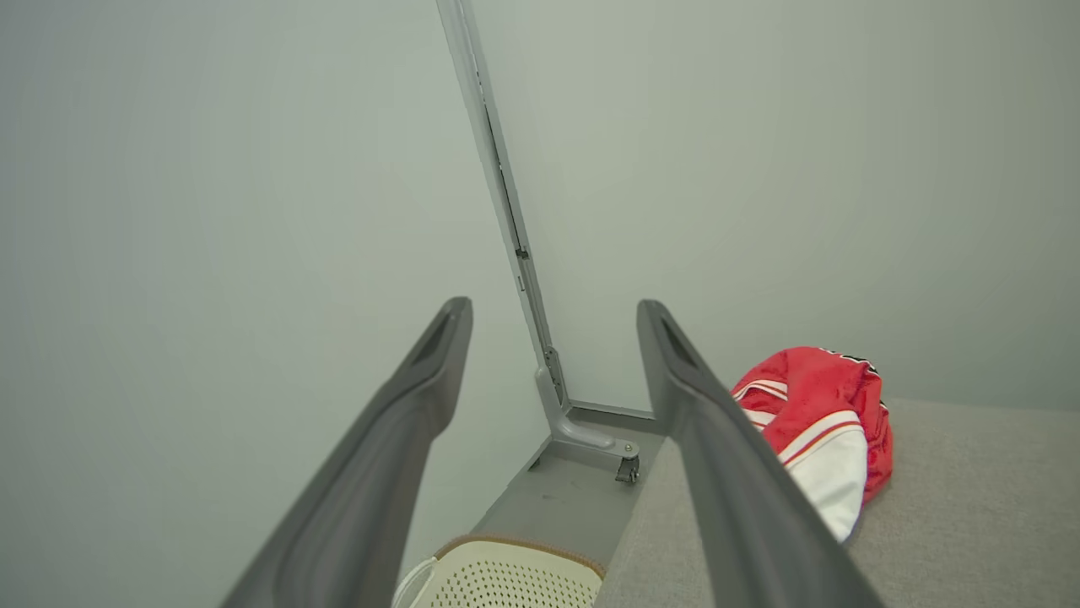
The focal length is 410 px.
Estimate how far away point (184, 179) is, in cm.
43.8
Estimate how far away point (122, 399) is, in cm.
39.9
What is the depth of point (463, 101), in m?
0.77
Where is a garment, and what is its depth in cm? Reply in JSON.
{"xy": [822, 404], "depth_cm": 34.7}
